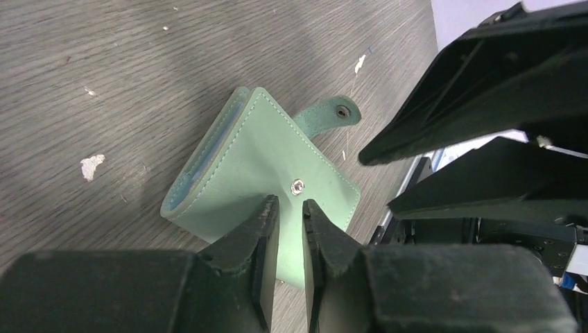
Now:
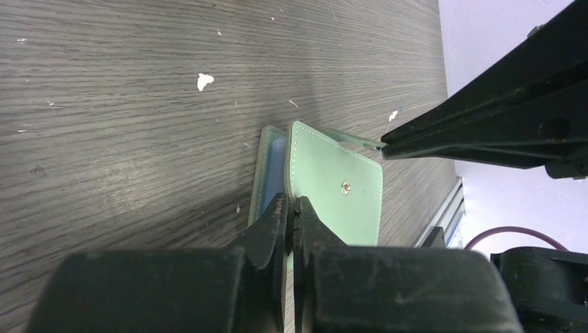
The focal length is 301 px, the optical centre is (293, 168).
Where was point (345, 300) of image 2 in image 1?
on the gripper
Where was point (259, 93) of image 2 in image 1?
[173, 137]
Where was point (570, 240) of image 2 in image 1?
hidden
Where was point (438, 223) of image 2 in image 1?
[425, 154]
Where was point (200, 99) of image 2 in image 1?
[95, 189]
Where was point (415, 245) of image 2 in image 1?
[400, 188]
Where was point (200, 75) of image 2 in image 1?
[83, 162]
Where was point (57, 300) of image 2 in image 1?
on the gripper
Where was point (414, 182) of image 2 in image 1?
hidden
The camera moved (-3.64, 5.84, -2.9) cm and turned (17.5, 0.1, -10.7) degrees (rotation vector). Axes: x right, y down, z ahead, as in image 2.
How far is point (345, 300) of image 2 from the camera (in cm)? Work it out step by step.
Same point in image 1: it moves with the camera, so can't triangulate
Depth ≈ 3.1 cm
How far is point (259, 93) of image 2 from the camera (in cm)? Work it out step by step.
Same point in image 1: (173, 137)
Lens distortion: small
Corrected for the turn = (173, 137) rotated by (-17.5, -0.1, 10.7) degrees = (171, 207)
Shift in y = 207 - 93 = 114 px
Pixels from centre = 207 - 168 = 39 px
Depth = (focal length · move down - pixels from centre · move ahead) / shift = (301 · 5.84 - 39 · (-2.9)) / 114 = (1757.84 - (-113.1)) / 114 = 1870.94 / 114 = 16.4 cm
